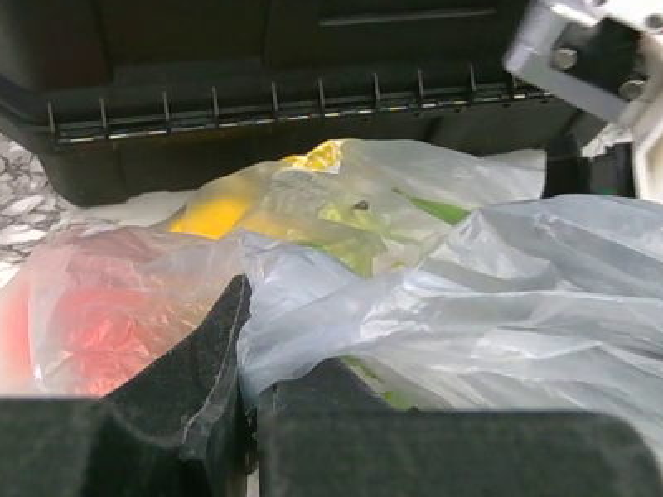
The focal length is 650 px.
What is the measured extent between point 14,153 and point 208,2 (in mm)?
212

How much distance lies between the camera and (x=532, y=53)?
0.171 meters

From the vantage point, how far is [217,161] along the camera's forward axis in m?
0.389

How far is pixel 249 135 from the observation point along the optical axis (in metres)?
0.352

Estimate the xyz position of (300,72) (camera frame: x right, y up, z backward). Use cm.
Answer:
(-1.6, 9.0, -32.6)

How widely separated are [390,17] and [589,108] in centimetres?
16.2

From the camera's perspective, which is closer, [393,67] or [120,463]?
[120,463]

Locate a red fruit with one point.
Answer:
(96, 312)

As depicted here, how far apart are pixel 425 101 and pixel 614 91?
185mm

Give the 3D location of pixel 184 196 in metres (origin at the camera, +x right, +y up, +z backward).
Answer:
(-0.097, 0.035, -0.423)

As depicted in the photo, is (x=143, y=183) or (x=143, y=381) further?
(x=143, y=183)

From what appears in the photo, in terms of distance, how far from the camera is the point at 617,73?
169 mm

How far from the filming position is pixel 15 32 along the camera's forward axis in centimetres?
26.5

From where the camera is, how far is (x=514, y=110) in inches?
15.42

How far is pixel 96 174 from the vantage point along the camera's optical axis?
367mm

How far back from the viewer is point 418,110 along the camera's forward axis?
351 mm

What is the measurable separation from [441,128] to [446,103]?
0.042 metres

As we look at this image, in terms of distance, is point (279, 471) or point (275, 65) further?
point (275, 65)
